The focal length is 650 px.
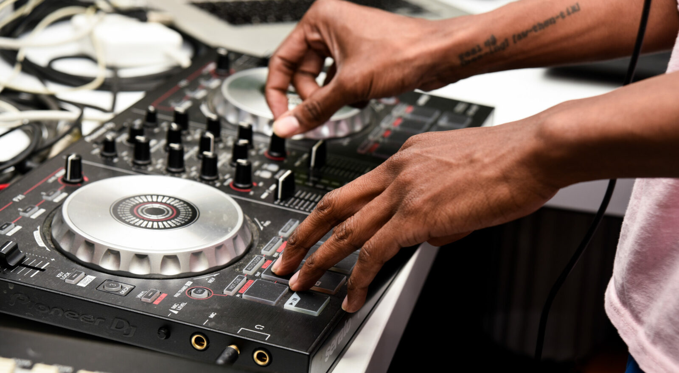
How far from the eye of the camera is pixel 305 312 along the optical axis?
56 cm

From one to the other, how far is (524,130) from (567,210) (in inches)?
26.2

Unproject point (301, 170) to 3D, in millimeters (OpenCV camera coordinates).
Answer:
(-48, -20, 824)

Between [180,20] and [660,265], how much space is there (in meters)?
1.18

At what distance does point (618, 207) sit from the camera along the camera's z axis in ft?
3.53

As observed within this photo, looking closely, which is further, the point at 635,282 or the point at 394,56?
the point at 394,56

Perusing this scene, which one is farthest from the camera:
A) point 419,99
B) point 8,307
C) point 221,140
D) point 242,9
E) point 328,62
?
point 242,9

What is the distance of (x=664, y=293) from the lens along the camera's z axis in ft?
2.04

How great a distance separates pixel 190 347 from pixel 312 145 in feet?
1.42

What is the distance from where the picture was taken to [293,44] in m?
0.98

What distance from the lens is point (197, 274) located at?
1.94 ft

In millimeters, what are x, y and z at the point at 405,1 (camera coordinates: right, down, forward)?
(197, -555, 1932)

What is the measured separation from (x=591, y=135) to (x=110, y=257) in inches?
16.3

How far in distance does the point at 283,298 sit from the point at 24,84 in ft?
2.66

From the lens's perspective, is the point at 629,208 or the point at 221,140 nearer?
the point at 629,208

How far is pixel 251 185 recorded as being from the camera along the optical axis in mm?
762

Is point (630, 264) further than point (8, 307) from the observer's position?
Yes

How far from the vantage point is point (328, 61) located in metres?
1.37

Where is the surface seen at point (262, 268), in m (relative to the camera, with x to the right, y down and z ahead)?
(-0.07, 0.08, 0.62)

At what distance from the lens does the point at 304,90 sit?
0.99 meters

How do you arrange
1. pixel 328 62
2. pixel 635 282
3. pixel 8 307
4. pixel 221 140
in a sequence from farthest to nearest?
pixel 328 62
pixel 221 140
pixel 635 282
pixel 8 307

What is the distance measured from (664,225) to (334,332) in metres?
0.35

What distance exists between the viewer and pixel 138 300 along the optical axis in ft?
1.80
